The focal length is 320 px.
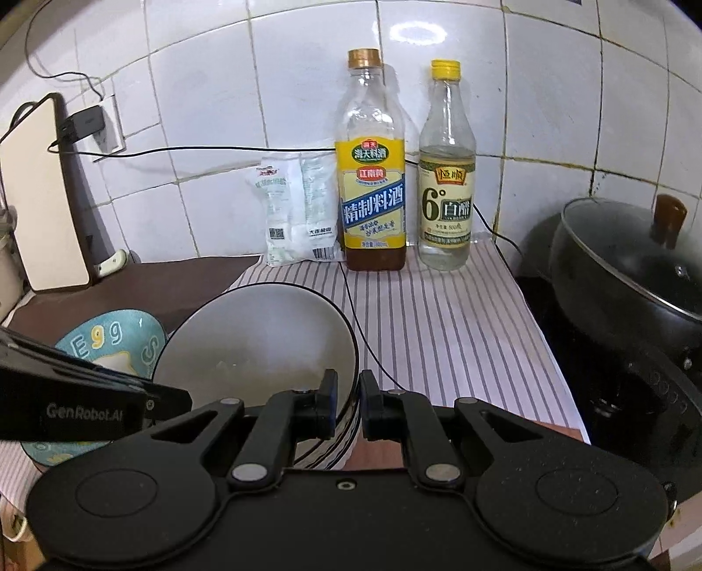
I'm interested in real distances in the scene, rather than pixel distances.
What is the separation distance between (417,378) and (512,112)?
342mm

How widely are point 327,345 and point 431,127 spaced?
0.28 metres

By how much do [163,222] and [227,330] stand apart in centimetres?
38.0

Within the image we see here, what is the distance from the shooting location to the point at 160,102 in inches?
13.26

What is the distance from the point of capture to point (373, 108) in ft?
0.99

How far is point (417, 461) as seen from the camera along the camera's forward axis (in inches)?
2.41

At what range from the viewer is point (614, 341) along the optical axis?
0.707 feet

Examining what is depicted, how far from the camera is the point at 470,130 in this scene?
0.996ft

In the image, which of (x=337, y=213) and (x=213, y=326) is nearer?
(x=213, y=326)

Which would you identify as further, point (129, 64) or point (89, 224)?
point (89, 224)

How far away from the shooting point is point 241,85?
12.94 inches

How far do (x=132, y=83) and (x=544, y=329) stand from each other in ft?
2.05

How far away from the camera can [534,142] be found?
0.34 metres

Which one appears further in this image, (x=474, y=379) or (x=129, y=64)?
(x=129, y=64)

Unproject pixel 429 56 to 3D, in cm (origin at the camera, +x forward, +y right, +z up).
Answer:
(29.3, 9.7, 28.9)

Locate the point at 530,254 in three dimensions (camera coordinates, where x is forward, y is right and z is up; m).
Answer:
(0.439, 0.280, 0.075)

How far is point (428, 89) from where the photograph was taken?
32.0 centimetres

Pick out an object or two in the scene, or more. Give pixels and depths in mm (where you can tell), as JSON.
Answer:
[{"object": "vinegar bottle", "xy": [447, 175], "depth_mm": 321}, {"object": "cooking wine bottle", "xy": [371, 193], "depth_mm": 343}, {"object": "white bag", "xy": [298, 211], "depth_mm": 392}, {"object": "cable", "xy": [355, 316]}, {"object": "glass lid", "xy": [622, 272]}]
